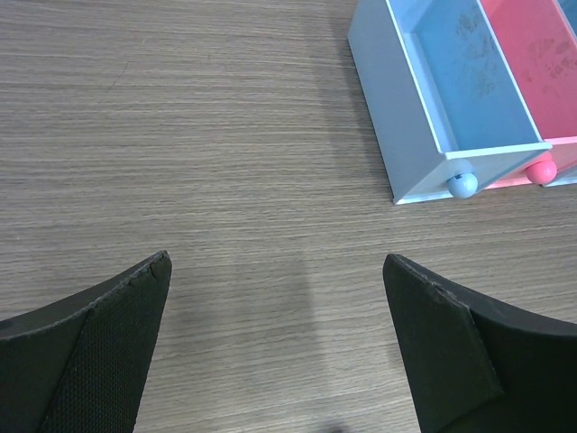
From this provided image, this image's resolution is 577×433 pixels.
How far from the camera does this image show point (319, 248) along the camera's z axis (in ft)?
0.81

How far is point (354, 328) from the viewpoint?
0.769 ft

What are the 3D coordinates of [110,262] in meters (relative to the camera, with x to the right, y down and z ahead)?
(-0.111, 0.028, 0.218)

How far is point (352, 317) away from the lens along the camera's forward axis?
23.7 centimetres

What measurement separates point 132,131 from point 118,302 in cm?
18.2

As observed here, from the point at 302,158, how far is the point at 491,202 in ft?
0.53

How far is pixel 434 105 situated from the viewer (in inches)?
12.04

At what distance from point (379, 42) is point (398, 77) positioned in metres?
0.04

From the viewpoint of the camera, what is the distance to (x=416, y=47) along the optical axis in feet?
1.06

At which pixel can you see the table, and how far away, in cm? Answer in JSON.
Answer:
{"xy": [180, 135], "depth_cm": 25.6}

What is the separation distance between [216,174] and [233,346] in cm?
11.6

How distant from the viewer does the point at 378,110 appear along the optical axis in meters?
0.28

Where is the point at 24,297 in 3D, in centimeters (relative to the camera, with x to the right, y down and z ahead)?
(-15.3, 4.6, 20.3)

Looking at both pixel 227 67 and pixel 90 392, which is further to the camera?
pixel 227 67

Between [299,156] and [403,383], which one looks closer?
[403,383]

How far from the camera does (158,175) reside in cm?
24.3

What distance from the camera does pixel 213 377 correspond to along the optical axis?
20.8 centimetres

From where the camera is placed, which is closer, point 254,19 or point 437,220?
point 437,220
